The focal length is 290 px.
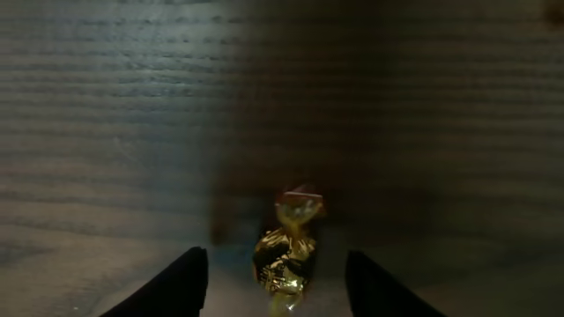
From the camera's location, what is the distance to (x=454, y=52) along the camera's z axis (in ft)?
0.26

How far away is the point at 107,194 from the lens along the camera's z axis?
3.76 inches

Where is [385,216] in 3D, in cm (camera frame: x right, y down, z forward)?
(3.6, 1.9, 9.8)

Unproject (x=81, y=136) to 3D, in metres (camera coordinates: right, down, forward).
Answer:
(-0.061, -0.008, 0.088)

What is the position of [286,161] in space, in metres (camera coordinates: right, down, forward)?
(0.002, 0.000, 0.091)

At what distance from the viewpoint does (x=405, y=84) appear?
0.08m

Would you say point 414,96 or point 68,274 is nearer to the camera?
point 414,96

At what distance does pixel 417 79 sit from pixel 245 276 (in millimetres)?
72

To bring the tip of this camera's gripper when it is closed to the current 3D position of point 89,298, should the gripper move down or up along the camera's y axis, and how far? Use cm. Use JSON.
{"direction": "down", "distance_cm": 2.3}

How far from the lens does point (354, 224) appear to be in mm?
99

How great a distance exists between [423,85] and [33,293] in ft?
0.52

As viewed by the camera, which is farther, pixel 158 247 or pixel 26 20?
pixel 158 247

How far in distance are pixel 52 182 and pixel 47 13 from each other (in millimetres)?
51

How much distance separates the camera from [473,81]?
3.22 inches

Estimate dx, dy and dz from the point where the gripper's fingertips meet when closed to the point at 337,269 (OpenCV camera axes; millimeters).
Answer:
(21, 10, 7)

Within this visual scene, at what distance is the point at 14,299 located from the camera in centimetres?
11.2

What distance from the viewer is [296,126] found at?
8.7cm

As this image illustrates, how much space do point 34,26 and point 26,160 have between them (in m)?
0.04

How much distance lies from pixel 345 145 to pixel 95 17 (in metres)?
0.08

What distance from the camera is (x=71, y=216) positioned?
98 mm

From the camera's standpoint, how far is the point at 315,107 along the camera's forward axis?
3.34 inches

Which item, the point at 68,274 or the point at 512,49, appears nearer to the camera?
the point at 512,49

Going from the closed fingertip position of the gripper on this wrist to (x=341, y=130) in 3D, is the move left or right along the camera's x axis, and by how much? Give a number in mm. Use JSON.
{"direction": "right", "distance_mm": 18}

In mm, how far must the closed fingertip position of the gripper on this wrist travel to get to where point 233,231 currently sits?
18
